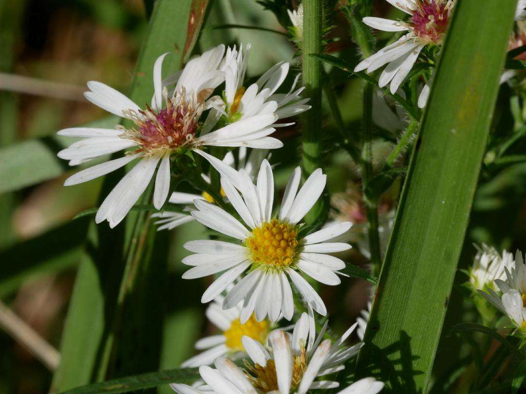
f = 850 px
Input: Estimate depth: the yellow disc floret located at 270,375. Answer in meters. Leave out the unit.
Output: 0.072
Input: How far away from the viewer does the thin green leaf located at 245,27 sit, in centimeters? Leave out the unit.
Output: 8.8
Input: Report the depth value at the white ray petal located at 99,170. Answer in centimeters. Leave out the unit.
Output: 7.6
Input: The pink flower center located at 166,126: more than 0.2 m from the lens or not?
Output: No.
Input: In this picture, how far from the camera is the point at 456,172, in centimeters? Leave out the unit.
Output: 6.9
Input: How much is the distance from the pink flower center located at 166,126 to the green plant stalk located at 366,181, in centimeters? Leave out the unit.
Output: 2.2
